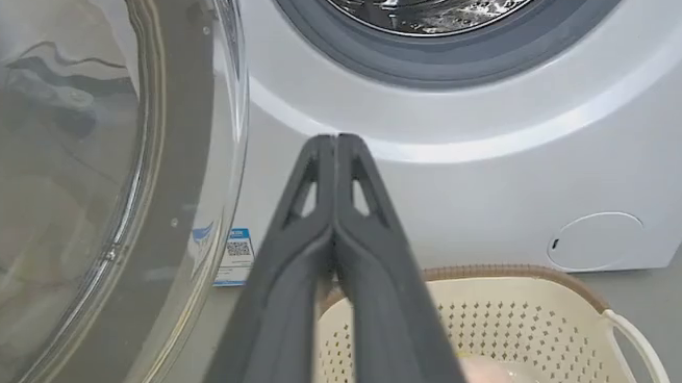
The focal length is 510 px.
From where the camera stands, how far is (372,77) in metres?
0.480

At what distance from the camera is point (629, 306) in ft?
2.161

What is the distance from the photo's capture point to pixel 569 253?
2.085 ft

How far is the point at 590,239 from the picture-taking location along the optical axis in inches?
24.32

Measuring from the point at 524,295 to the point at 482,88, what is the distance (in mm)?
219

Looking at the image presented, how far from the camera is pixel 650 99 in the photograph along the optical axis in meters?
0.471

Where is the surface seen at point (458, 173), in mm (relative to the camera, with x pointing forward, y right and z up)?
(540, 123, 19)

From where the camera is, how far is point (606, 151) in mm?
518

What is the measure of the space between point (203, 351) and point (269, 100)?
336 mm

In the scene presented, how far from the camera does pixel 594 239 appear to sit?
61.8 centimetres

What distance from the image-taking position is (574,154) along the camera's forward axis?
1.714 feet

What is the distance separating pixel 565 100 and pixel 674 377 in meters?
0.353

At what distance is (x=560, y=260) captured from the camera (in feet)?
2.123

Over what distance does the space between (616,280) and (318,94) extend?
1.587ft

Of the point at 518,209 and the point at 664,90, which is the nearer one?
the point at 664,90

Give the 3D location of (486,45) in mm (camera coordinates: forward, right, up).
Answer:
(474, 139, 139)

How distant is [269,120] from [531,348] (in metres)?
0.378

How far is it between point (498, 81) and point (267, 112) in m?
0.225

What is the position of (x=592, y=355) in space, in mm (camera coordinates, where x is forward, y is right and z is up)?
(507, 241, -157)
